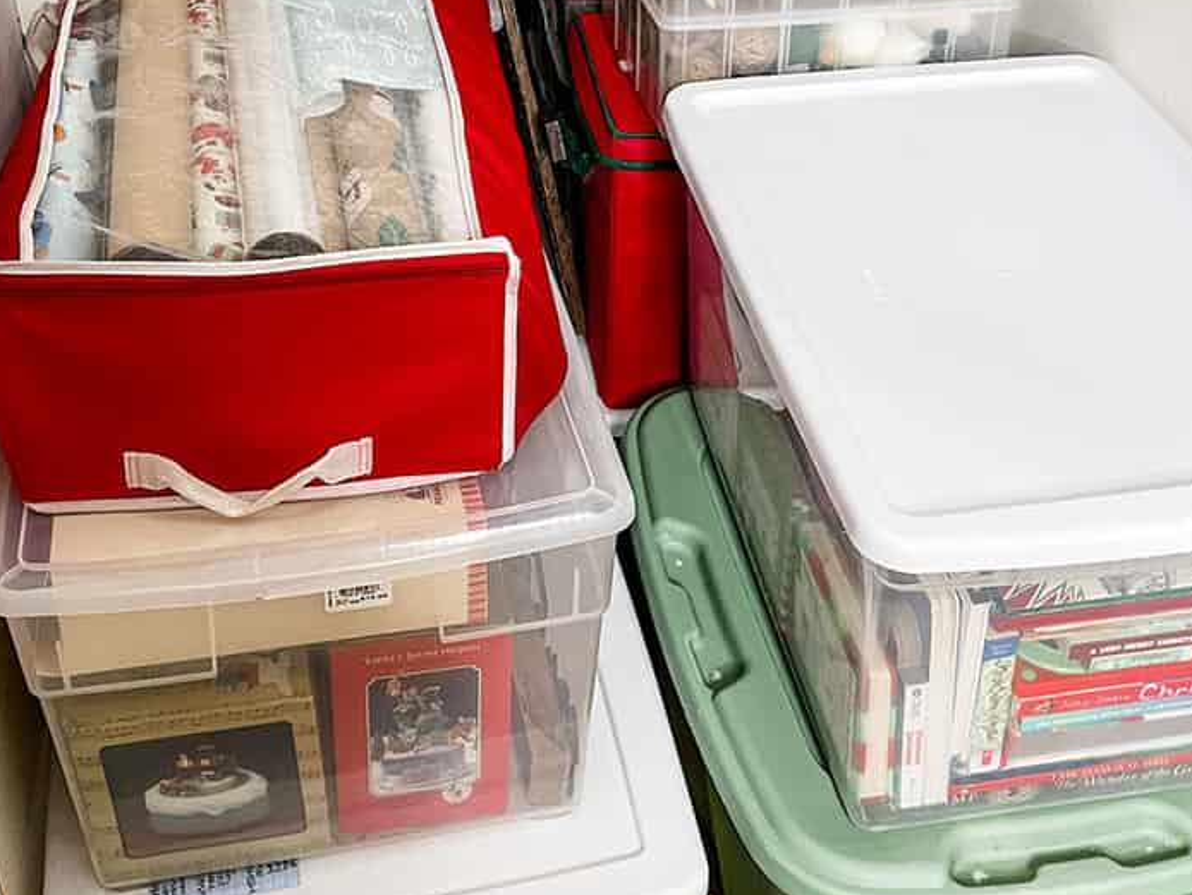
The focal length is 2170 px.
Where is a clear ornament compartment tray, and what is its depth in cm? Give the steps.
Pixel: (796, 38)
Opposite edges: (617, 47), (1012, 30)
Span in the image = √((1012 - 617)² + (47 - 30)²) = 395 px
Real span ≈ 36.1 cm
Distance from the camera = focal length · real span / span in the image = 2170 · 36.1 / 395 = 198.3 cm
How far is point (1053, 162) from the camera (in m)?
1.846
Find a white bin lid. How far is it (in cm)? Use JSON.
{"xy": [395, 892], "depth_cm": 167.2}
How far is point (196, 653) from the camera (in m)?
1.555
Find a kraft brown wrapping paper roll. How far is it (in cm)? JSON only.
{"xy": [152, 33], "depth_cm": 169.1}
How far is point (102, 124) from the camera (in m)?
1.631
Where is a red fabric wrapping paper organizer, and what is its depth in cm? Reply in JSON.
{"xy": [261, 157], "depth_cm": 158.5}
